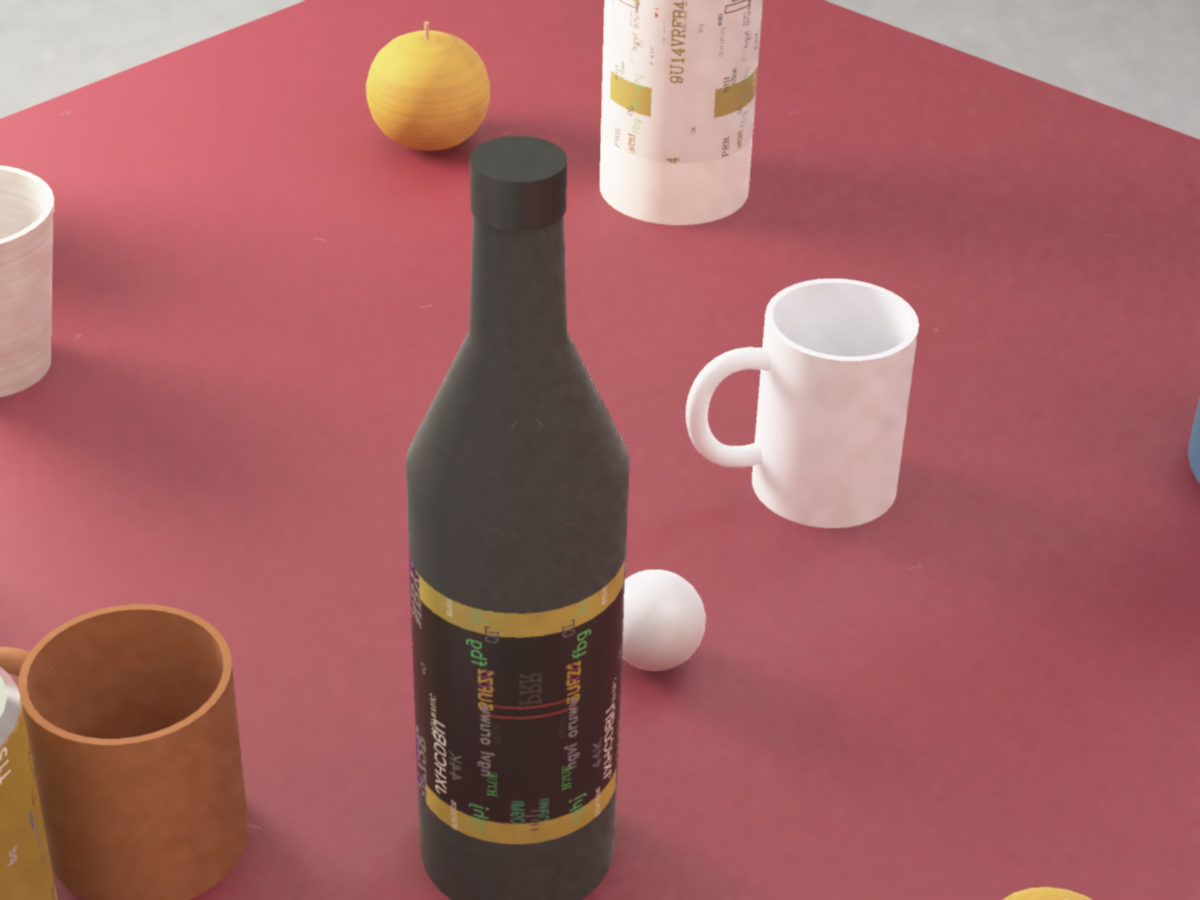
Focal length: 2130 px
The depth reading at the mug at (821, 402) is 0.96 m.
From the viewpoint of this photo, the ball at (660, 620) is 0.89 m away.
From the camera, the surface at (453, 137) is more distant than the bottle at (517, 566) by 0.57 m.
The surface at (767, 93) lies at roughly 1.36 m from the camera.
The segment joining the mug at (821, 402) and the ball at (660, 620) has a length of 0.14 m.
